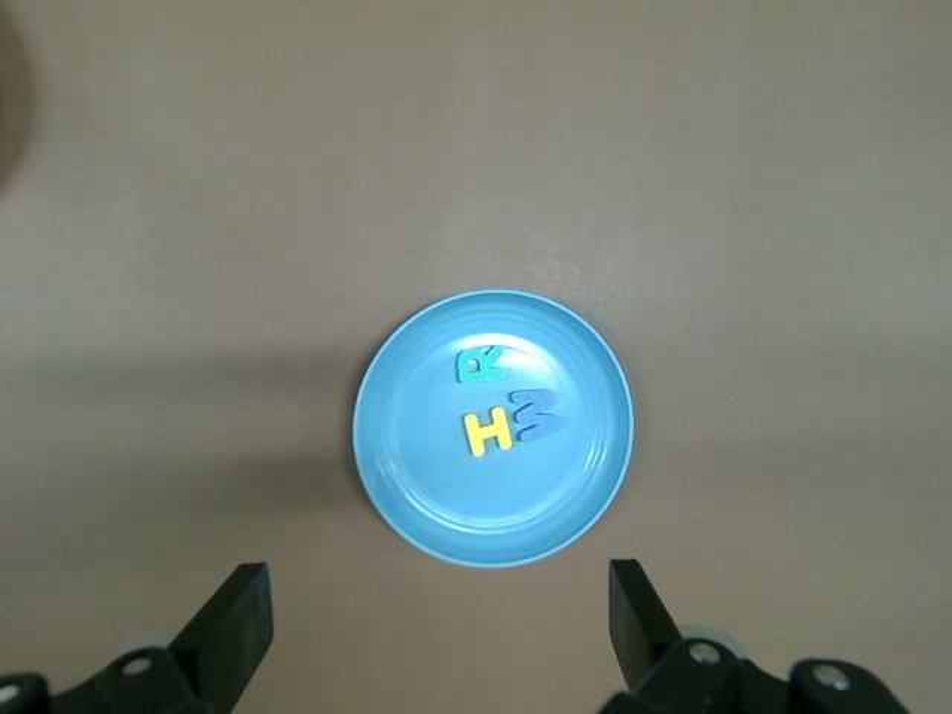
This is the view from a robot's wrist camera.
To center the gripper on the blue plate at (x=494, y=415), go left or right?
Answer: Right
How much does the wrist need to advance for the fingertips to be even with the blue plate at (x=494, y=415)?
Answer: Approximately 25.5 centimeters
